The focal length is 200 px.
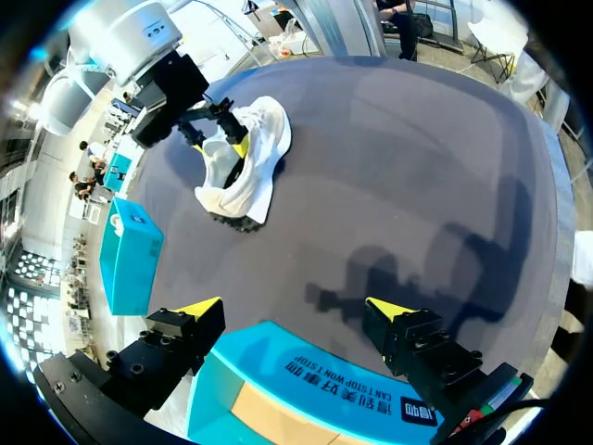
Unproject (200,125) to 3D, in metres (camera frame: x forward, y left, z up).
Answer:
(0.548, 0.321, 0.346)

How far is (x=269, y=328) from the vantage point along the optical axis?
267 mm

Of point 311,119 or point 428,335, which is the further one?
point 311,119

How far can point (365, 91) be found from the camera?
12.49 inches

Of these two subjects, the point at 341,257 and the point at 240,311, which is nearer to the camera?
the point at 341,257

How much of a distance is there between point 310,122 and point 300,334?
0.383 m

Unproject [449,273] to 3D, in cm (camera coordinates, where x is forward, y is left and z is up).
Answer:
(20.2, -21.3, -6.3)

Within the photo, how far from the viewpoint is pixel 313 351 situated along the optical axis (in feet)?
0.777

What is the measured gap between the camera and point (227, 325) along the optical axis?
328mm

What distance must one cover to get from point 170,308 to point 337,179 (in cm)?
51.2

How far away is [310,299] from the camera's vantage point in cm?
27.8

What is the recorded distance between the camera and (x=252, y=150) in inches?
11.55

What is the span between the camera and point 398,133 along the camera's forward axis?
0.898ft

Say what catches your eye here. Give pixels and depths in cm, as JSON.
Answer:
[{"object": "shoe", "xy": [250, 175], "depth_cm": 29.7}, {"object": "teal box", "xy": [129, 260], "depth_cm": 39.2}]

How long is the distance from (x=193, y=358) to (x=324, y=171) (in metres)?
0.309

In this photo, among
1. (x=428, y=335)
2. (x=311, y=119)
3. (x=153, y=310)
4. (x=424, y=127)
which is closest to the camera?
(x=428, y=335)

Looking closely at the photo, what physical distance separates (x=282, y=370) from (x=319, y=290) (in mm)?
131

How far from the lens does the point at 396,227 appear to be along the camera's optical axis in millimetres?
250
